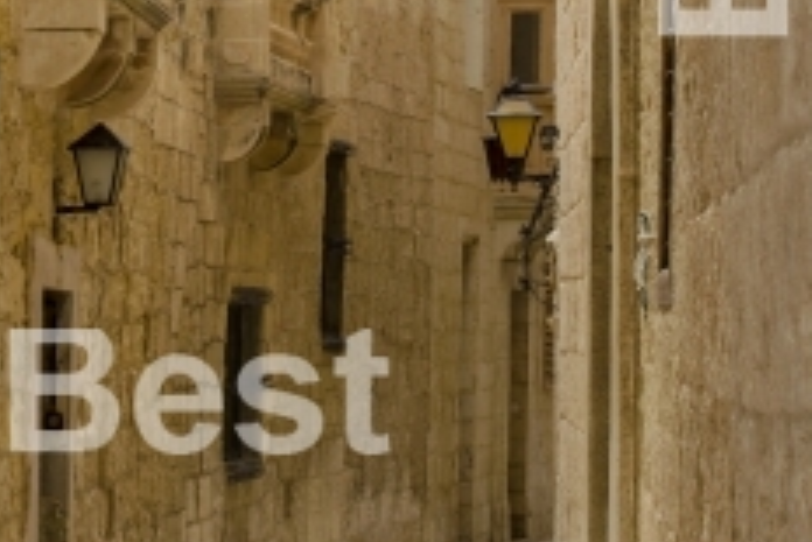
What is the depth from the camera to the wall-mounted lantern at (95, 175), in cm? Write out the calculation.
Opposite edges: (101, 123), (82, 215)
Physical size across the view ≈ 35.4 cm
Size in the image = √((101 − 82)² + (215 − 123)²) = 94 px
Focal length ≈ 2860 px
Distance from the camera = focal length × physical size ÷ size in the image = 2860 × 35.4 ÷ 94 = 1077.1 cm
